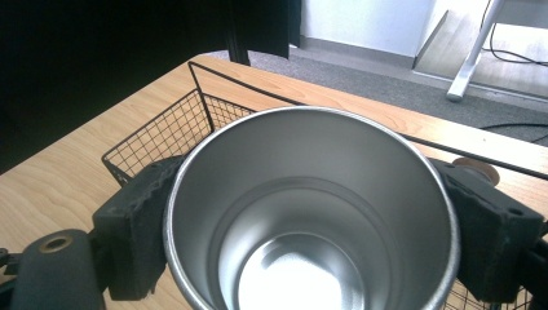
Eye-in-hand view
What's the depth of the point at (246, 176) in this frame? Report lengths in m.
It's 0.096 m away.
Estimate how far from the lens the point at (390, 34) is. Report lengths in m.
I'd say 1.664 m.
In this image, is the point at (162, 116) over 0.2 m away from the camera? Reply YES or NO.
YES
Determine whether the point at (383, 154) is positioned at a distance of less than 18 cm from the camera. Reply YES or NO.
YES
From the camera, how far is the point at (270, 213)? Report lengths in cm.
Its depth is about 11.0 cm.
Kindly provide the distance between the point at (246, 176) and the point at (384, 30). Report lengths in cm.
Best guess: 187.1 cm.
